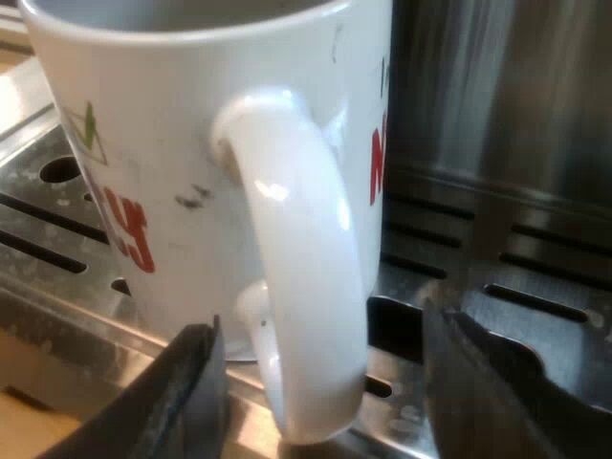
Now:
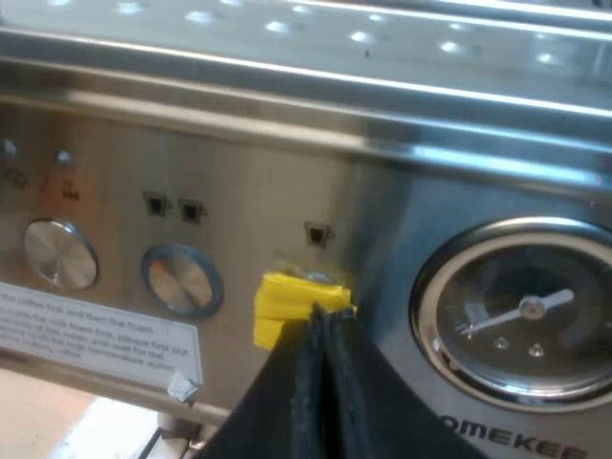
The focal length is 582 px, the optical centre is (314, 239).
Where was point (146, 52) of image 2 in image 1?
out of view
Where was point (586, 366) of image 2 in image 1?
out of view
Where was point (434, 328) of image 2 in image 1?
out of view
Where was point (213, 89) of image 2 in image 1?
out of view
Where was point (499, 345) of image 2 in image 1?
out of view
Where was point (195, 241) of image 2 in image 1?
out of view
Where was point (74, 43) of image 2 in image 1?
out of view
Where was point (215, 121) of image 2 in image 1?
out of view
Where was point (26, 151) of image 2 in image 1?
out of view
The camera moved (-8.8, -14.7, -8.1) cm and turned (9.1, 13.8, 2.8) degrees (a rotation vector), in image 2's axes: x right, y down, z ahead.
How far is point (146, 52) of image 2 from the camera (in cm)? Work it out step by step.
Match in image 1: out of view, so can't triangulate
Estimated depth ≈ 10.8 cm
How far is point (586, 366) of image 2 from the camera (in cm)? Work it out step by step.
Match in image 1: out of view, so can't triangulate
Estimated depth ≈ 10.9 cm
